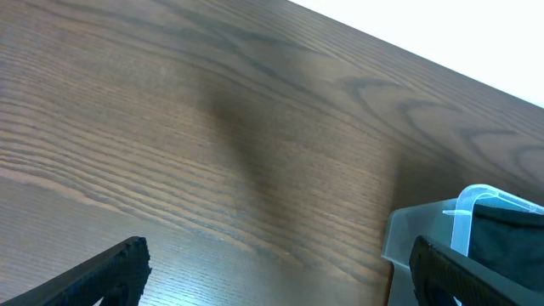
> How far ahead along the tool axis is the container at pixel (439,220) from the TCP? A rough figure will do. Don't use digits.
Fourteen centimetres.
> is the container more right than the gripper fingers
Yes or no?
Yes.
